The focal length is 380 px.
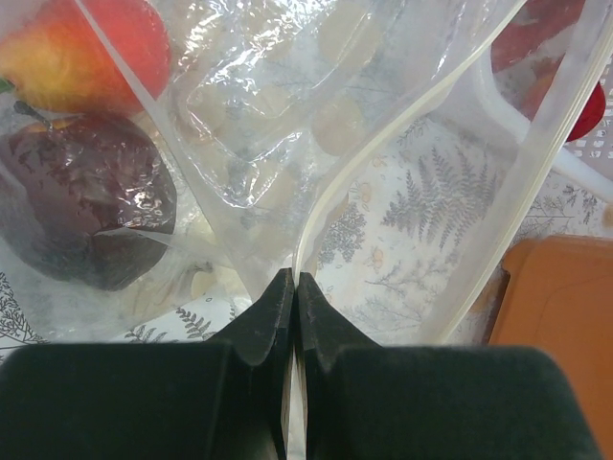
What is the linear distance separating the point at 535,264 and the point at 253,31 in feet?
1.159

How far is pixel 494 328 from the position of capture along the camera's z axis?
1.313 feet

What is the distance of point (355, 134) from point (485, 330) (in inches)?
10.81

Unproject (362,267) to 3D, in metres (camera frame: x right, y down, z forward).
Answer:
(0.054, 0.029, 0.320)

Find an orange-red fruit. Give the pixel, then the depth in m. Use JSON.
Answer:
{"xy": [81, 48], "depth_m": 0.184}

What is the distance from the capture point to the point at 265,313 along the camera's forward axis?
97 mm

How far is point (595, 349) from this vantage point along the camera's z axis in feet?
1.023

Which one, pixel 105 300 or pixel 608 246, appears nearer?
pixel 105 300

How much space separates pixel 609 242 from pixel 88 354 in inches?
18.04

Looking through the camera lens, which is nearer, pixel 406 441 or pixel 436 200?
pixel 406 441

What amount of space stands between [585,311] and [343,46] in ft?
1.013

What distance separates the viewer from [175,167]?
9.37 inches

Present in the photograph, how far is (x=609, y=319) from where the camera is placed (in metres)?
0.311

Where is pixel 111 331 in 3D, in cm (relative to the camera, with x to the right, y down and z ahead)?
(-11.7, 6.1, 23.2)

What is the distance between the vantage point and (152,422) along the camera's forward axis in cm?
2.9

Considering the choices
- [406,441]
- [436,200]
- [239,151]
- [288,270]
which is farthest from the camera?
[436,200]

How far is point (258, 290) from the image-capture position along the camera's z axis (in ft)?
0.902

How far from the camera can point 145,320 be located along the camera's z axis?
0.791ft
